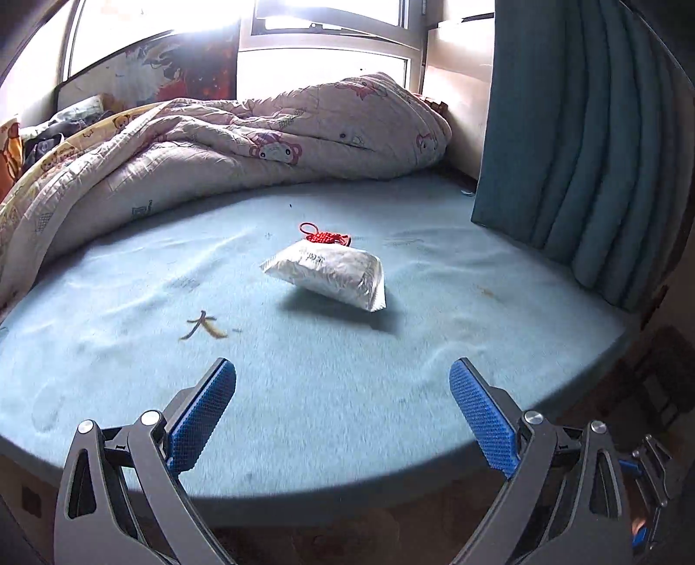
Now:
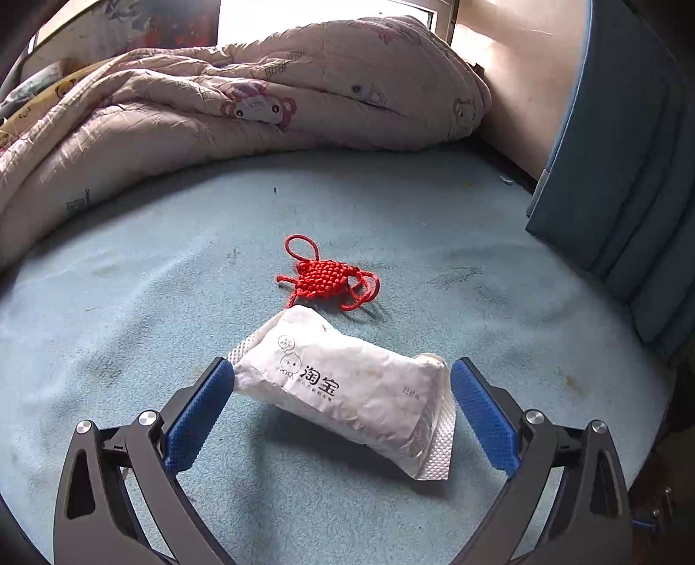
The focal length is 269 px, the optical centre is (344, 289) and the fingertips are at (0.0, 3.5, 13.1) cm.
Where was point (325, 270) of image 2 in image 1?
[321, 235]
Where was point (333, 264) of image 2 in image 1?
[326, 233]
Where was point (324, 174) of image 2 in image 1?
[324, 195]
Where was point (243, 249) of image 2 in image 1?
[273, 233]
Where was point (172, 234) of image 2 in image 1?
[224, 227]
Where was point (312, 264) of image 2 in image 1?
[314, 234]
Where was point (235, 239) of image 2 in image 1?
[268, 228]
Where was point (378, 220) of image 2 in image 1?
[358, 218]
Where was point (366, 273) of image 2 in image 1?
[344, 236]
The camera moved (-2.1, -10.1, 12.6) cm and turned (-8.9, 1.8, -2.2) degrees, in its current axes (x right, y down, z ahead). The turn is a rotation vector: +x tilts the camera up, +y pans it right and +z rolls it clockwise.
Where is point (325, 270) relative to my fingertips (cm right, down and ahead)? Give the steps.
Same point in image 1: (321, 235)
Lens distortion: small
Corrected for the turn = (321, 235) rotated by (8.9, -1.8, 2.2) degrees = (314, 188)
Parallax in y = 188 - 270 = -82 px
Pixels from centre = 188 - 289 = -101 px
Depth = (focal length * move down - pixels from centre * move ahead) / parallax = (269 * (-10.1) - (-101) * 12.6) / (-82) = (-2716.9 - (-1272.6)) / (-82) = -1444.3 / (-82) = 17.6 cm
Right of the camera = (x - centre x) * depth / focal length = (325 - 344) * 17.6 / 269 = -1.2 cm
Down from the camera = (y - centre y) * depth / focal length = (270 - 289) * 17.6 / 269 = -1.2 cm
Offset = (right, down, depth) - fingertips = (-1.2, -1.2, 17.6) - (0.0, 3.5, 13.1) = (-1.2, -4.7, 4.5) cm
Would closing now pinch that exact spot? no
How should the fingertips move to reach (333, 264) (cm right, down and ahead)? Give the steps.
Same point in image 1: (326, 233)
Lens distortion: small
Corrected for the turn = (326, 233) rotated by (8.9, -1.8, 2.2) degrees = (320, 187)
Parallax in y = 187 - 264 = -77 px
Pixels from centre = 187 - 289 = -102 px
Depth = (focal length * move down - pixels from centre * move ahead) / parallax = (269 * (-10.1) - (-102) * 12.6) / (-77) = (-2716.9 - (-1285.2)) / (-77) = -1431.7 / (-77) = 18.6 cm
Right of the camera = (x - centre x) * depth / focal length = (333 - 344) * 18.6 / 269 = -0.8 cm
Down from the camera = (y - centre y) * depth / focal length = (264 - 289) * 18.6 / 269 = -1.7 cm
Offset = (right, down, depth) - fingertips = (-0.8, -1.7, 18.6) - (0.0, 3.5, 13.1) = (-0.8, -5.2, 5.5) cm
Would closing now pinch that exact spot? no
